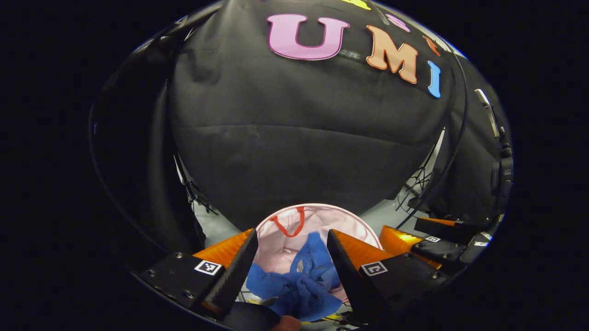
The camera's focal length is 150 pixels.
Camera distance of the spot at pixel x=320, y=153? 20.8 inches
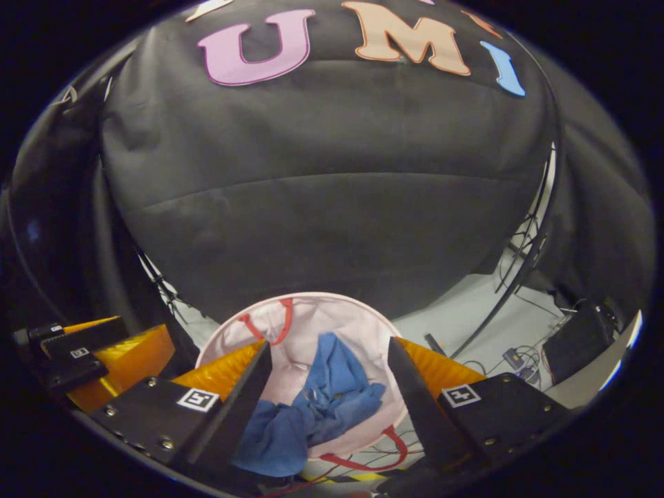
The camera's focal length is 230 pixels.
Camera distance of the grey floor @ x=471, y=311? 36.9 inches
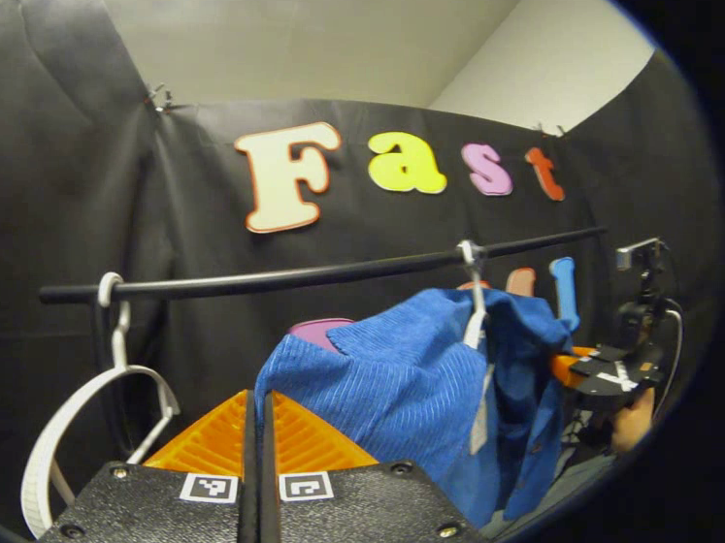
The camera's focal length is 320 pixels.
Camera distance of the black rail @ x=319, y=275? 9.8 inches
